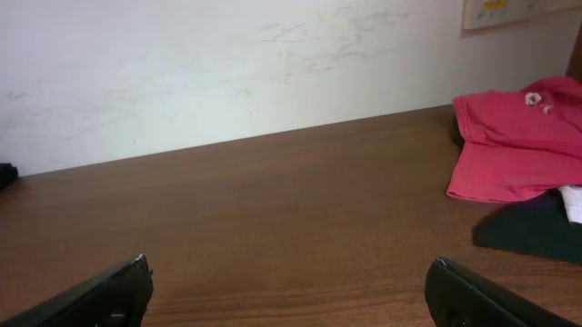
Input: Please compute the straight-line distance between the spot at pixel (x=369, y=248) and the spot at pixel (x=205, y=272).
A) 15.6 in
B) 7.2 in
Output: B) 7.2 in
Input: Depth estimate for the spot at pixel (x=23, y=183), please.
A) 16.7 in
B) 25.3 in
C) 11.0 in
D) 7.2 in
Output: B) 25.3 in
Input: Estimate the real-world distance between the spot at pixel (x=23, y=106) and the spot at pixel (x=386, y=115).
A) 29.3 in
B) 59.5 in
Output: A) 29.3 in
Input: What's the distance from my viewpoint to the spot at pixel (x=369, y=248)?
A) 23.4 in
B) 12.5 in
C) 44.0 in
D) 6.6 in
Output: B) 12.5 in
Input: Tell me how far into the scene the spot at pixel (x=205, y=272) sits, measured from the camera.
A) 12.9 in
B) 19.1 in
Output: A) 12.9 in
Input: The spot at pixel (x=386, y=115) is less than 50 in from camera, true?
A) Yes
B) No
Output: A) Yes
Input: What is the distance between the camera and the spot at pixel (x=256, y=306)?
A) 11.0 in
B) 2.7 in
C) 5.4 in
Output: A) 11.0 in
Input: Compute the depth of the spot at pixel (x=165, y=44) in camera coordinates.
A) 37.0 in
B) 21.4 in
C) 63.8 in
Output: B) 21.4 in
